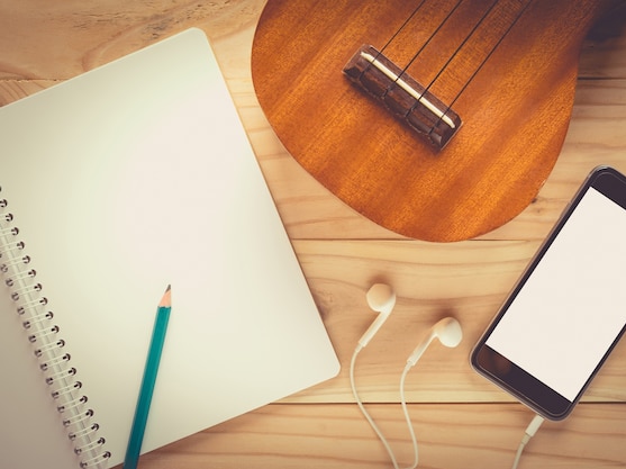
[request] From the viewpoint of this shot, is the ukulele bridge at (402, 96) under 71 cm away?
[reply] yes
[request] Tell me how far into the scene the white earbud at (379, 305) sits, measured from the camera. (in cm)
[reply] The range from the camera to the white earbud at (379, 305) is 51.0 cm.
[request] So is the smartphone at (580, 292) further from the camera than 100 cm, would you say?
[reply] no
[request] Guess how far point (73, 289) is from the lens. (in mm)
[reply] From the viewpoint of this photo, point (73, 289) is 517 mm away.
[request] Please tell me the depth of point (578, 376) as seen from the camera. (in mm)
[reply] From where the picture was taken, point (578, 376) is about 512 mm away.
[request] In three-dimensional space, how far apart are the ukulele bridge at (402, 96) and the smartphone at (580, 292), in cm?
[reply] The actual distance between the ukulele bridge at (402, 96) and the smartphone at (580, 292) is close to 15.7 cm.
